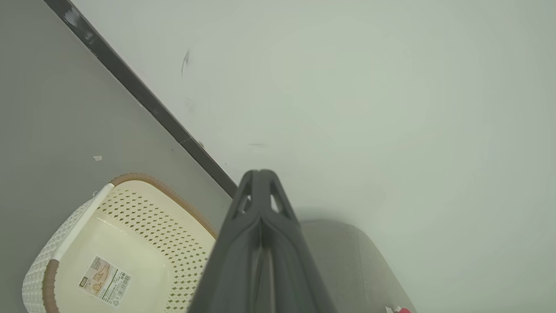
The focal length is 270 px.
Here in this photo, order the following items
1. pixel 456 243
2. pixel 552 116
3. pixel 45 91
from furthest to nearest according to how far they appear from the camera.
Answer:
pixel 456 243 > pixel 552 116 > pixel 45 91

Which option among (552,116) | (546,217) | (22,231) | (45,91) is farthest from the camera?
(546,217)

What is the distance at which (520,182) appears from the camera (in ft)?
2.048

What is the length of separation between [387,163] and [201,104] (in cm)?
45.7

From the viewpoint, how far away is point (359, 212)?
0.791m

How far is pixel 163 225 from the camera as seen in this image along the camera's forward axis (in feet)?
1.616

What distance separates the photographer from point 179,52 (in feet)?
1.767

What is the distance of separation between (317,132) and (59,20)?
583mm

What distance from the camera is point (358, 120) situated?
0.592 metres

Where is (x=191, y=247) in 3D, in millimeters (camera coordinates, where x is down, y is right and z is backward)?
(172, -164, -520)

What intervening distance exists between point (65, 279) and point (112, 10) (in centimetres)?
48.1

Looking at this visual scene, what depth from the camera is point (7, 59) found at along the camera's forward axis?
0.397 metres

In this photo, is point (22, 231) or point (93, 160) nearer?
point (22, 231)

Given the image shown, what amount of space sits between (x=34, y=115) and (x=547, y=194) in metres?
1.050

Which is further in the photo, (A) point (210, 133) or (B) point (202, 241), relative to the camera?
(A) point (210, 133)

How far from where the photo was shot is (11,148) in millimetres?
376

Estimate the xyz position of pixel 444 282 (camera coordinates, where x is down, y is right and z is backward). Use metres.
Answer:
(0.429, 0.569, -0.968)

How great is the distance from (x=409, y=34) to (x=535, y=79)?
9.28 inches

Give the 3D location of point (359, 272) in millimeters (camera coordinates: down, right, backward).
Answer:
(258, 179, -629)

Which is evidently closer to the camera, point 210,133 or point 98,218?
point 98,218

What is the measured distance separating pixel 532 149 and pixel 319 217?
51.9 centimetres

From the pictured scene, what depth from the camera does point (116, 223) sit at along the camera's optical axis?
0.476m

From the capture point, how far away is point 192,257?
1.729ft
